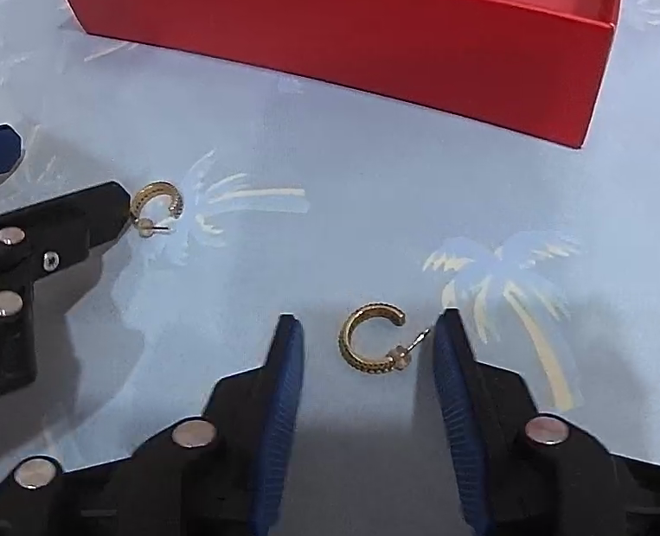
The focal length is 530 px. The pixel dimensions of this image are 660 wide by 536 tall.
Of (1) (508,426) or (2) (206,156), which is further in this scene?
(2) (206,156)

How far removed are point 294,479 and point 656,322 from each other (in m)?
0.097

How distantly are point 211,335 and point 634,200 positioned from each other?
0.126m

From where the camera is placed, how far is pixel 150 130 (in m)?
0.183

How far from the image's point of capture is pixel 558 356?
121 mm

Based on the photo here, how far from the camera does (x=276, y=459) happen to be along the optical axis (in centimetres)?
8.7

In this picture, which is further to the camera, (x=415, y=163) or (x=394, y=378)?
(x=415, y=163)

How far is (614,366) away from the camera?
117 mm

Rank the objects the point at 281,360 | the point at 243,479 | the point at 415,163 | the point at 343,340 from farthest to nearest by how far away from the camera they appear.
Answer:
1. the point at 415,163
2. the point at 343,340
3. the point at 281,360
4. the point at 243,479

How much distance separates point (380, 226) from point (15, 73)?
0.685 feet

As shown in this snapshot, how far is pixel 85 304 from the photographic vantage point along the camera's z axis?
146mm

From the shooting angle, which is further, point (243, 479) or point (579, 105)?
point (579, 105)

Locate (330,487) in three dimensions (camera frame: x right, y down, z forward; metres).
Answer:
(-0.001, 0.049, 0.113)

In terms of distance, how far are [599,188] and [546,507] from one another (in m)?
0.109

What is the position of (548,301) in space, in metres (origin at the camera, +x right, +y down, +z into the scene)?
(0.055, 0.010, 0.129)

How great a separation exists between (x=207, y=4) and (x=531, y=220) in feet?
0.446

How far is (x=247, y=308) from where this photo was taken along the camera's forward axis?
14.0 cm

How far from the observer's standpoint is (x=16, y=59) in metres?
0.233

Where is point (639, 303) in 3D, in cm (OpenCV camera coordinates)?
(8.1, 1.1, 12.4)

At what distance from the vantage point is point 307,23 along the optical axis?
16.1cm

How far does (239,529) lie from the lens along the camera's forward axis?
2.73 inches

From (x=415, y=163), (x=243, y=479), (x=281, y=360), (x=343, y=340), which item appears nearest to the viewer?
(x=243, y=479)

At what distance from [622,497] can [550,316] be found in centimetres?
7.0
